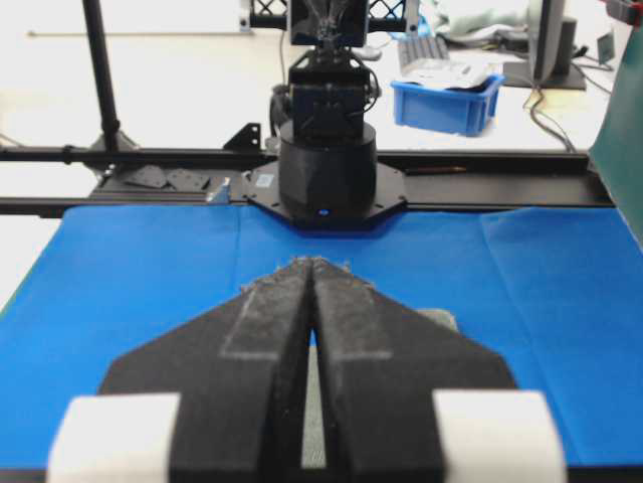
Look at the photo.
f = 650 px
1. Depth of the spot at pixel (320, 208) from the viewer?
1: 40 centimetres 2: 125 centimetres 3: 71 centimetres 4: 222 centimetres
3: 71 centimetres
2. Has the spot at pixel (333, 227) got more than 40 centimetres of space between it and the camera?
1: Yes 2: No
1: Yes
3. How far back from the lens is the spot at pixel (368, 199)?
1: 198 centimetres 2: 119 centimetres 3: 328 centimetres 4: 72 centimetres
4: 72 centimetres
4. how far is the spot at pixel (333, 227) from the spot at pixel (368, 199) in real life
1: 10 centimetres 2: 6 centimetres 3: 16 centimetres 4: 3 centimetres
2: 6 centimetres
